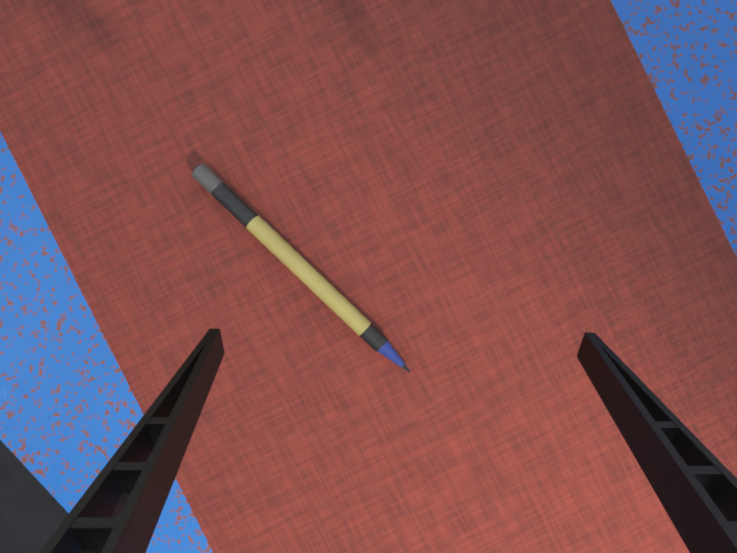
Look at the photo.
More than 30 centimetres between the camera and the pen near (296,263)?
Nope.
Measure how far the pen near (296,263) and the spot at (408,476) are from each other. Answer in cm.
11.9
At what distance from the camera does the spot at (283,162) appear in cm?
21.8
